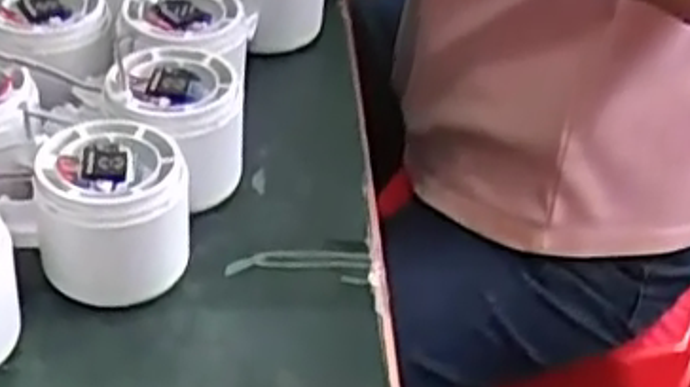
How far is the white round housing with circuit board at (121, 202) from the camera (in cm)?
41.6
